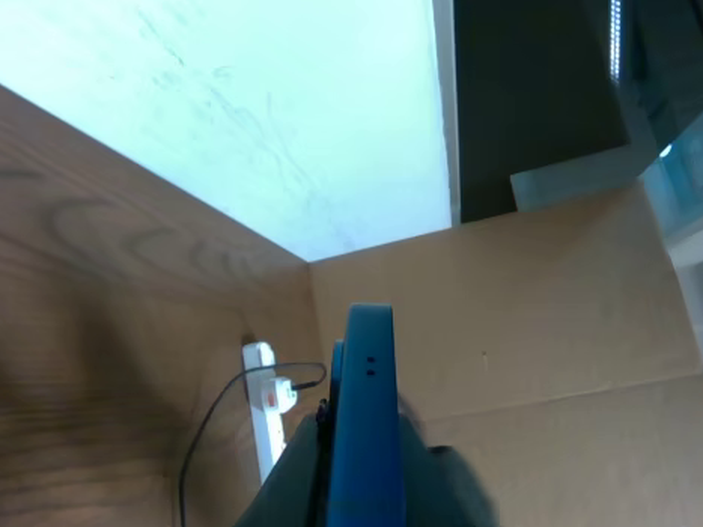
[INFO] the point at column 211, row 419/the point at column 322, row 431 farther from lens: the point at column 211, row 419
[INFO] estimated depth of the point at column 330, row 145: 63.3 cm
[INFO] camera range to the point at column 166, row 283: 57.8 cm
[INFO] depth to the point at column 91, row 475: 40.1 cm
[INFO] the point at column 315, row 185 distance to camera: 75.0 cm
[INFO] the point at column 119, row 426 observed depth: 44.6 cm
